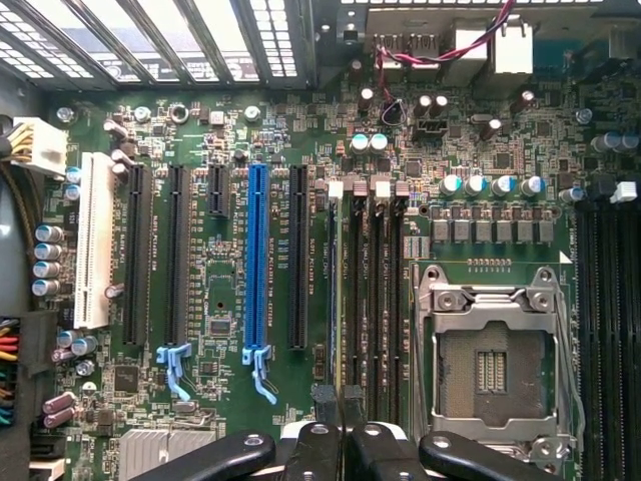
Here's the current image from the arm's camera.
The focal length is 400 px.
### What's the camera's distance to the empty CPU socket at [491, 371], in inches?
7.6 in or so.

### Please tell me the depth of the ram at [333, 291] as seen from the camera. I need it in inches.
7.7 in from the camera.

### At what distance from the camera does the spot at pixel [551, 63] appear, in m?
Roughly 0.200 m.

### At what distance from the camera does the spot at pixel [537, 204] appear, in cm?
Its depth is about 19.9 cm.

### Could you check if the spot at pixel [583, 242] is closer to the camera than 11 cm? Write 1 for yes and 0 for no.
0

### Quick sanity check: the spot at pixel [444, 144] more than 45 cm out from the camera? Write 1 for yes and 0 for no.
0

